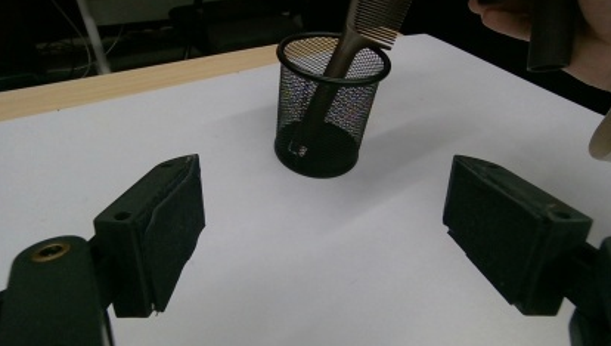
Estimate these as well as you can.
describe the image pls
A gripper's two black jaws face a black mesh cup with a dark comb in it on a white surface, with part of a hand holding a dark object at the upper right.
Need depth of the comb at (338,62) from the camera.
Somewhere near 26.9 cm.
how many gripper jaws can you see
There are two gripper jaws in view.
What's the camera depth reading for the spot at pixel (375,61)?
Roughly 26.6 cm.
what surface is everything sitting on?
a white tabletop
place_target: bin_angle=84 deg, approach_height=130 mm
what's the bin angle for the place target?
The bin angle is 84 deg.
